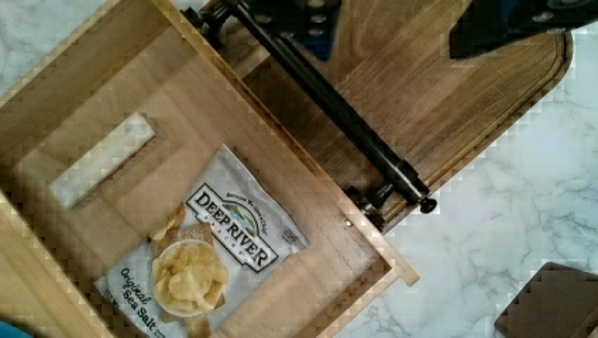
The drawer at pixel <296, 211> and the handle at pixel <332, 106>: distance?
Around 11.7 centimetres.
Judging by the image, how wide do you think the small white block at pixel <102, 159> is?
Around 2.9 centimetres.
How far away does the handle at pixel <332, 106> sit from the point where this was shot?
Around 38.6 centimetres.
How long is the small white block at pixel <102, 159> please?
Around 11.3 centimetres.
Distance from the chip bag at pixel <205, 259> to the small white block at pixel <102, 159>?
Around 14.2 centimetres.
